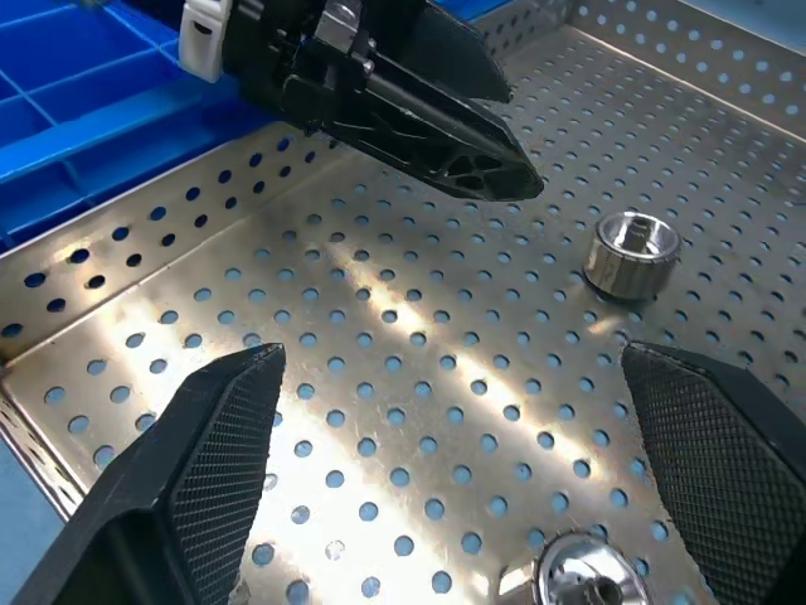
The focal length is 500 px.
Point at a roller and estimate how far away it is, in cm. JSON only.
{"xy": [630, 255], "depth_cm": 20.9}
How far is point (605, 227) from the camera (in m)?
0.224
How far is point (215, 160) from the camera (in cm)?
19.5
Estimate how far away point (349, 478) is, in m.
0.167
